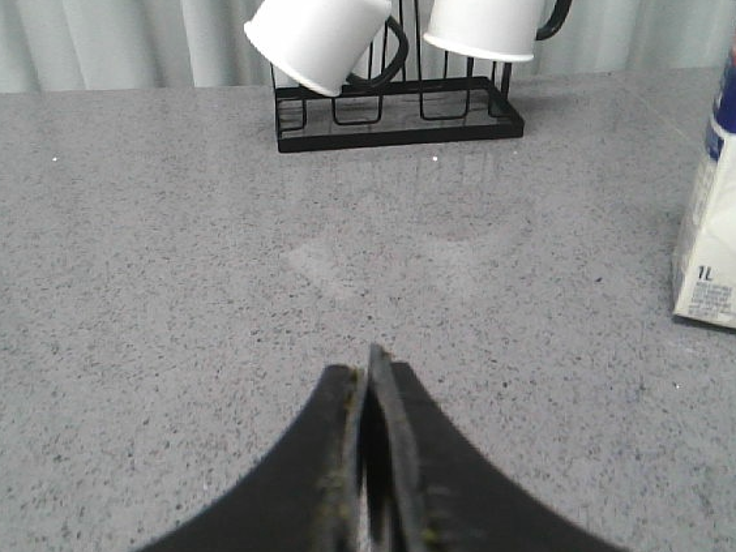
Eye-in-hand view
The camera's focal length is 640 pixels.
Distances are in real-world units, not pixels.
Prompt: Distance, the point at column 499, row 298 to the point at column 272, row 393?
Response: 15 cm

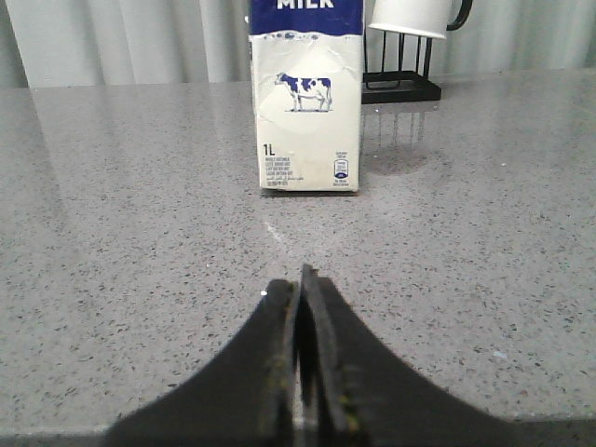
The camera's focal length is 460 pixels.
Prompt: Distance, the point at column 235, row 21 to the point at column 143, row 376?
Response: 64 cm

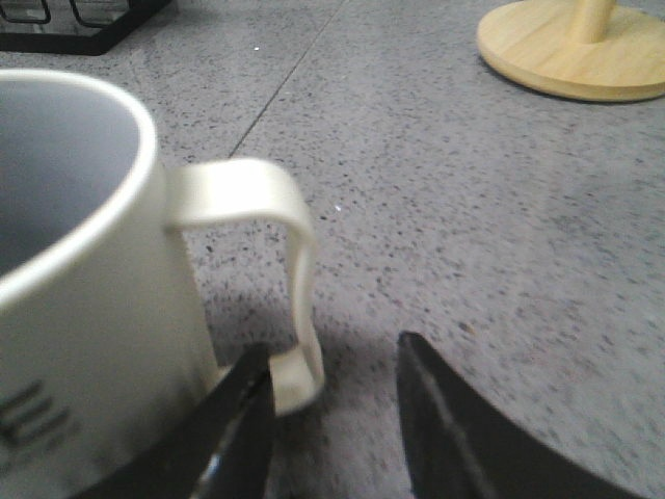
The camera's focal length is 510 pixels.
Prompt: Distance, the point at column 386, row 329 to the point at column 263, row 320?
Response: 4 cm

